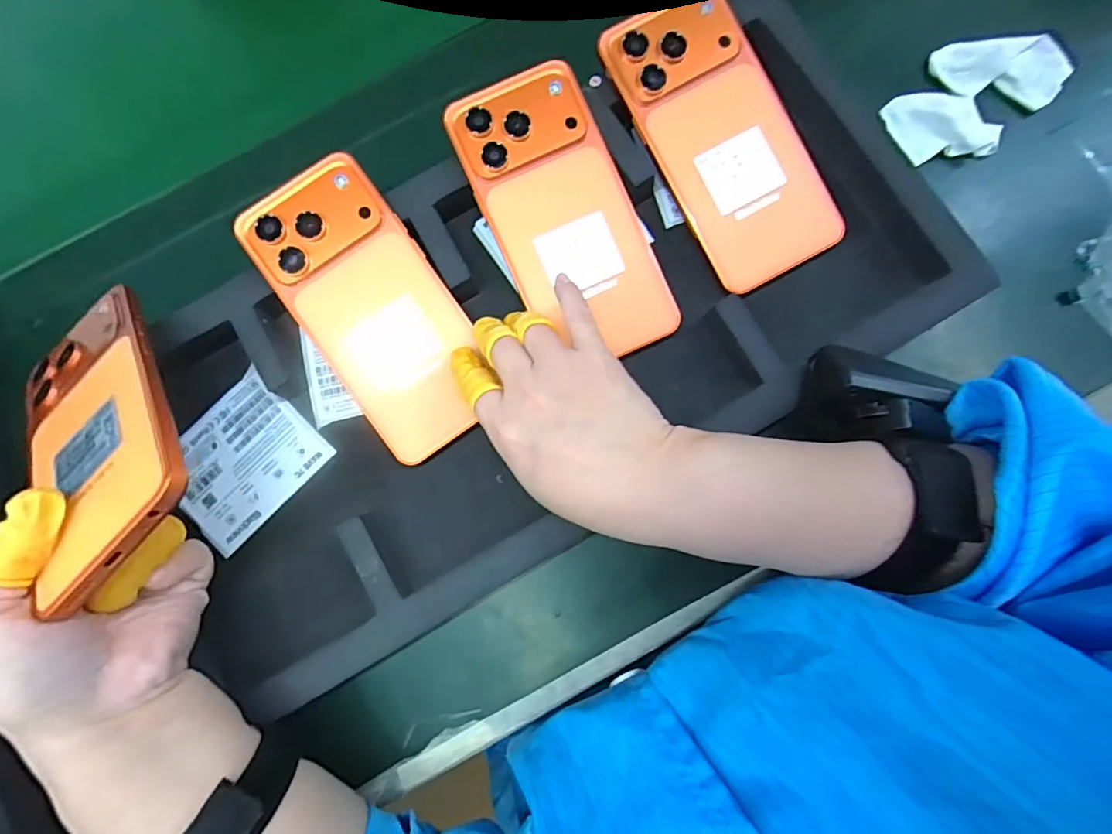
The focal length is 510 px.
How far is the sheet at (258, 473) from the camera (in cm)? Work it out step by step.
Edge pixels: (185, 513), (294, 407)
Actual size ≈ 8.7 cm
Size in pixels = √((294 - 185)² + (513 - 407)²) = 152 px
Depth = focal length · actual size / size in pixels = 510 · 8.7 / 152 = 29.2 cm
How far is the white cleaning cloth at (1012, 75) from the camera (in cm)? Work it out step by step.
Edge pixels: (931, 77), (1073, 66)
Actual size ≈ 8.5 cm
Size in pixels = √((1073 - 931)² + (77 - 66)²) = 142 px
Depth = focal length · actual size / size in pixels = 510 · 8.5 / 142 = 30.5 cm
